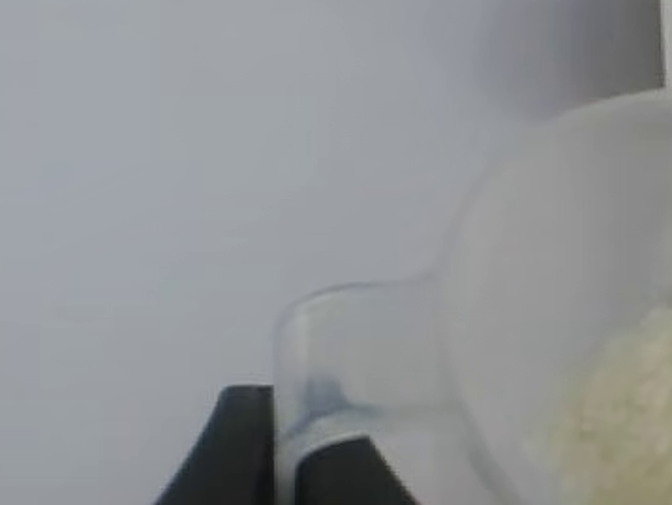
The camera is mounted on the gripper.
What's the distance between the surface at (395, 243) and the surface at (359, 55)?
It comes to 9.4 cm.

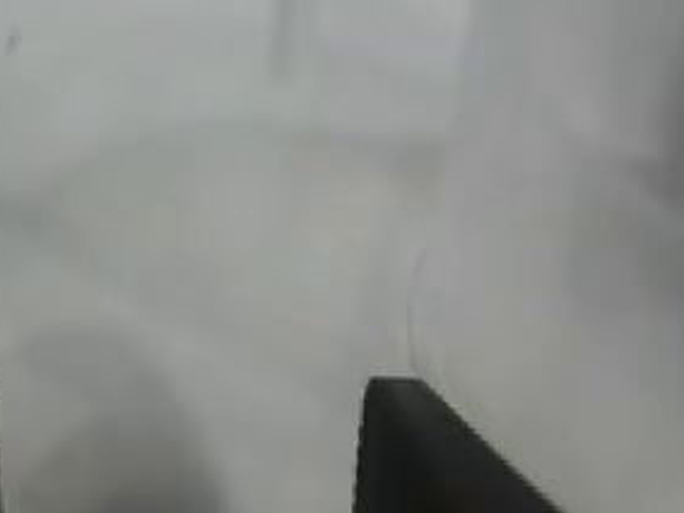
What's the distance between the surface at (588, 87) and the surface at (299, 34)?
It comes to 4.8 cm.

